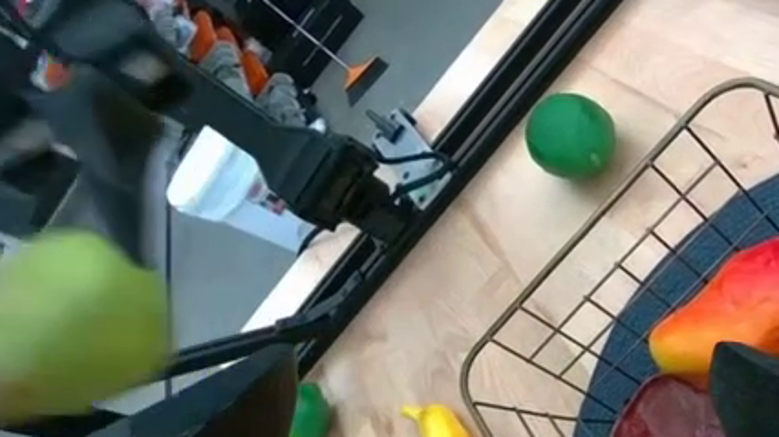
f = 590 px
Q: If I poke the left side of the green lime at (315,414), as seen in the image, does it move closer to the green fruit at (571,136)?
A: Yes
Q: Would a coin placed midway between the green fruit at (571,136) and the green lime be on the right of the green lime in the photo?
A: Yes
